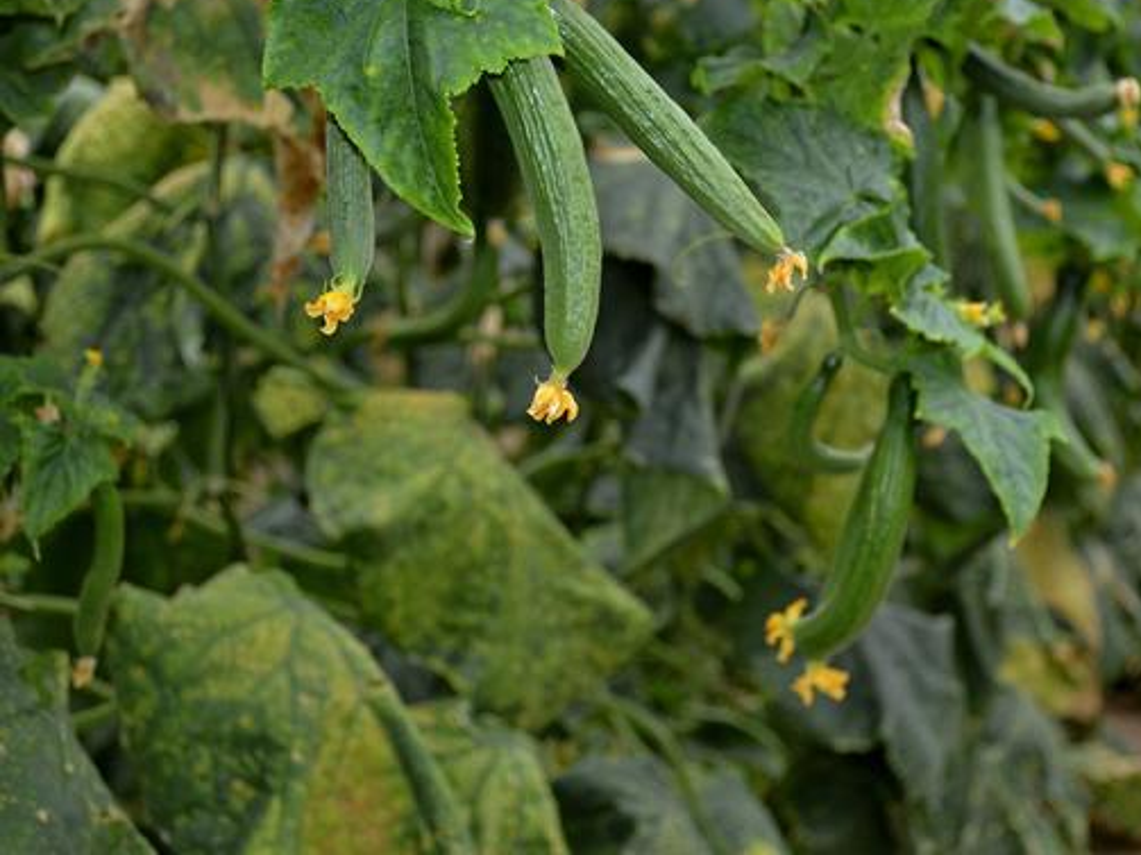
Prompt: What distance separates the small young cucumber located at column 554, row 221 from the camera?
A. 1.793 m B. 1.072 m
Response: B

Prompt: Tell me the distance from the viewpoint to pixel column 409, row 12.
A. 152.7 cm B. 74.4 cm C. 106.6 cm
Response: C

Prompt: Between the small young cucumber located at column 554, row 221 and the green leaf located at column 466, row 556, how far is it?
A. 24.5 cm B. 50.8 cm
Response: B

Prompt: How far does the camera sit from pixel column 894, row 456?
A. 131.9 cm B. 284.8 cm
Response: A

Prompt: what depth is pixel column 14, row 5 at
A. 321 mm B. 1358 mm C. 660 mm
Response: B

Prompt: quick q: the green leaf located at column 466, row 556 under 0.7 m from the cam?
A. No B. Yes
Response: A

